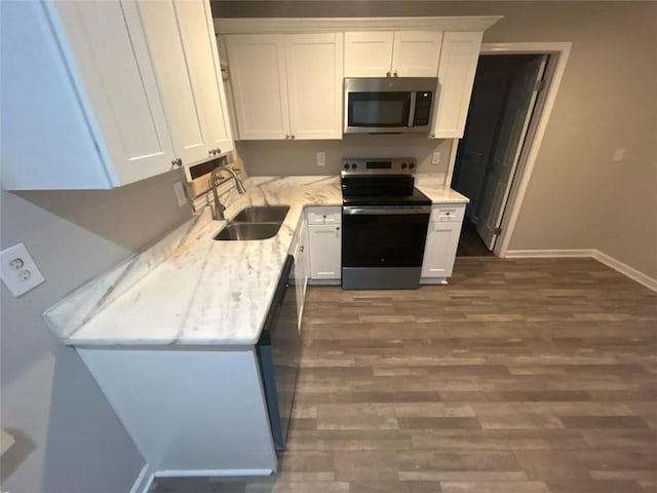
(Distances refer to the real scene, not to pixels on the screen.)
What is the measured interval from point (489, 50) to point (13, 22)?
2.95 meters

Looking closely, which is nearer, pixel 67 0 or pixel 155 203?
pixel 67 0

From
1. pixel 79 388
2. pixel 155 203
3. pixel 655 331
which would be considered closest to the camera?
pixel 79 388

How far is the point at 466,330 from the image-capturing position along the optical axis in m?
2.10

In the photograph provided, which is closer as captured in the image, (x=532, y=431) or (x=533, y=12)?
(x=532, y=431)

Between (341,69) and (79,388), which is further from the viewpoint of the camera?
(341,69)

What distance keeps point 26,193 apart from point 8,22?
1.37ft

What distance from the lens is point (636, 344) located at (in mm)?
1945

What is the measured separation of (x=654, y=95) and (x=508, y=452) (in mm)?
3326

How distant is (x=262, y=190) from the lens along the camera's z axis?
2633 mm

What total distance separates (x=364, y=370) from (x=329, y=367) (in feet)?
0.79

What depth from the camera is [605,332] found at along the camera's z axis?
6.75ft

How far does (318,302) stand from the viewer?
242cm

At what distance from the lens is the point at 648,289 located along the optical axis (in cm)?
255

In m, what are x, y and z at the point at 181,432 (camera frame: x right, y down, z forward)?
(-0.62, 0.78, 1.11)

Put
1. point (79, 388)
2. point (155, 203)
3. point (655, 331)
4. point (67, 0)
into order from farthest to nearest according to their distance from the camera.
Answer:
point (655, 331) > point (155, 203) > point (79, 388) > point (67, 0)

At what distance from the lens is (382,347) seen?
6.37 feet

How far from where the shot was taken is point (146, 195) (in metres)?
1.28

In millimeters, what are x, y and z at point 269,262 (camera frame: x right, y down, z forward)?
(-285, 77, 1281)

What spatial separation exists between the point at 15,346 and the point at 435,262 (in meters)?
2.58

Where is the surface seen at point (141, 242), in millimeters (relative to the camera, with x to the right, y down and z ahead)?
(-878, -17, 1244)

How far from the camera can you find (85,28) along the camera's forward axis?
642 mm

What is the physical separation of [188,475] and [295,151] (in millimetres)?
2474
